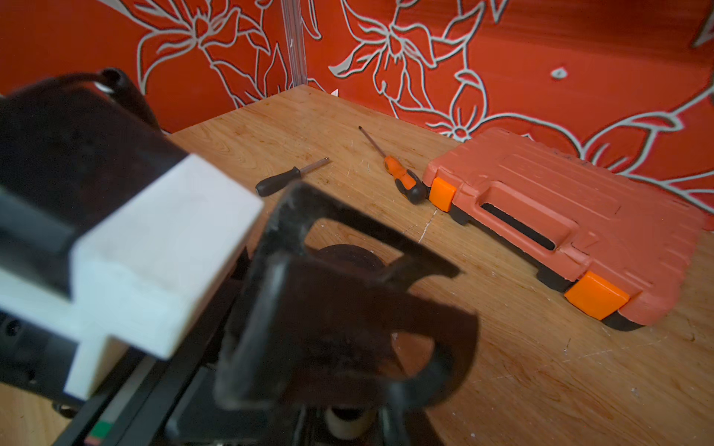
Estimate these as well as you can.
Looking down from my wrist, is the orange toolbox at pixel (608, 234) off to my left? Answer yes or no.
no
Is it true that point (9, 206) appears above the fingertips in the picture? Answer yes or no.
Yes.
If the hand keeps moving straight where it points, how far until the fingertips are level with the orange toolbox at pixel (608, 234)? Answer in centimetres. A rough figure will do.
The orange toolbox at pixel (608, 234) is 17 cm ahead.
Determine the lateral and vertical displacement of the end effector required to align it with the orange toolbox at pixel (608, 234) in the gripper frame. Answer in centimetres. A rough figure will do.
The sideways and vertical offset from the gripper's axis to the orange toolbox at pixel (608, 234) is 27 cm right and 5 cm down.
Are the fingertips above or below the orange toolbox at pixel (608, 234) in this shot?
In the shot, the fingertips are below the orange toolbox at pixel (608, 234).
